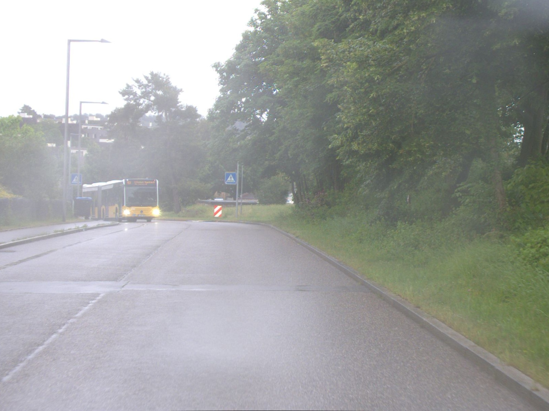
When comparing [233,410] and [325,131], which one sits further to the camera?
[325,131]

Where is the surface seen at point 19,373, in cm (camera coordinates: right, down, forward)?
(-194, 127, 889)

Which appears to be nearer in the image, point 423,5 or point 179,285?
point 179,285

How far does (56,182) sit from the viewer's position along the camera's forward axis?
50.7m

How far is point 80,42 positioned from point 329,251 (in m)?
29.6

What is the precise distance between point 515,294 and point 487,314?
2247 millimetres

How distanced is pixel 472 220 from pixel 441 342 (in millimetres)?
12718

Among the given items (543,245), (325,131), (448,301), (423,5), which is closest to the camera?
(448,301)

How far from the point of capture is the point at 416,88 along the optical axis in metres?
20.6

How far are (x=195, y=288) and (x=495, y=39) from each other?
7302 millimetres

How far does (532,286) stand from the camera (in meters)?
13.2

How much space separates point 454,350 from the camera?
1034 cm

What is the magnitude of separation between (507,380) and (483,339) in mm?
1416

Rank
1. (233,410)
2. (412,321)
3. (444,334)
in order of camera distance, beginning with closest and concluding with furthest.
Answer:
(233,410) < (444,334) < (412,321)

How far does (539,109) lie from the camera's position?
29020 mm

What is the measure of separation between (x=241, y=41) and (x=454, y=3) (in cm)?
4695

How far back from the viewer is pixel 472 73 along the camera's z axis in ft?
70.9

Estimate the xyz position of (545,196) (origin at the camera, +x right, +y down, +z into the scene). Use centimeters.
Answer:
(508, -16, 2213)

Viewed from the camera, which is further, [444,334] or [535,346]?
[444,334]

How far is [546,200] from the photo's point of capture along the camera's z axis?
876 inches

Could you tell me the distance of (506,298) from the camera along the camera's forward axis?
1335 cm

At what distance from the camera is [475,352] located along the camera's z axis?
10124 mm

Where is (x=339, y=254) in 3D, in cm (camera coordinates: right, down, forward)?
(131, 100, 2375)
